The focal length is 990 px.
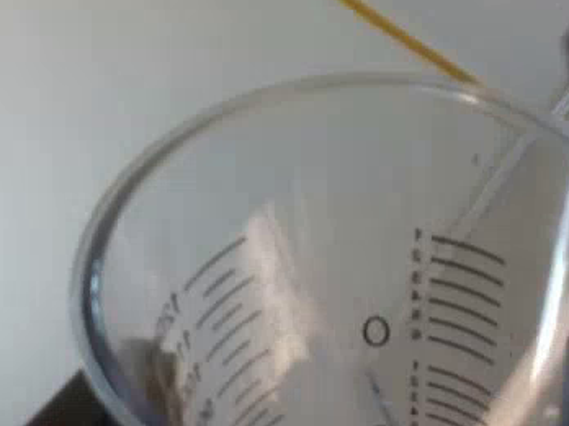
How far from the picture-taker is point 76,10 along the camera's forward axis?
86.0 cm

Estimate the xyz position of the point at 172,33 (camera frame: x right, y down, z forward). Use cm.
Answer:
(-9.9, -16.0, 88.5)

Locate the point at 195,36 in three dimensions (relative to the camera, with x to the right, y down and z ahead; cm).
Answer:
(-8.0, -15.8, 89.1)

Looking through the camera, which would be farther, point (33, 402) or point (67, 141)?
point (33, 402)

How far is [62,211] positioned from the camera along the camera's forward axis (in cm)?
93.8

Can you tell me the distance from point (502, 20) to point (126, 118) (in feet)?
1.19

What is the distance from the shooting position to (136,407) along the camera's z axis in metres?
0.10

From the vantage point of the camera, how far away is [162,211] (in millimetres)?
85

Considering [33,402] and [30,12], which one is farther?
[33,402]

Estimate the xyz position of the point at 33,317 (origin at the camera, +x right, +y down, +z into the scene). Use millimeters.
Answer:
(-241, 101, 978)

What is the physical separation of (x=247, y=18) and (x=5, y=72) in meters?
0.21

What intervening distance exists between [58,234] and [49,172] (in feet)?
0.21

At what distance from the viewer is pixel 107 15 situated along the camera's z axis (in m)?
0.87

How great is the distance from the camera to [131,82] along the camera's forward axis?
89.6 cm

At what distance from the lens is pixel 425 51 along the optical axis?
911 millimetres

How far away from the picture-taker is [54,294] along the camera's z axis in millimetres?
973

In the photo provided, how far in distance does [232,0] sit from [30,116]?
0.21 metres

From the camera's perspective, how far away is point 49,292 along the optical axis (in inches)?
38.25

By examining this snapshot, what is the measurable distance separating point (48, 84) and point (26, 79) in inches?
0.71

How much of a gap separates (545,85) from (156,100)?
1.221 feet
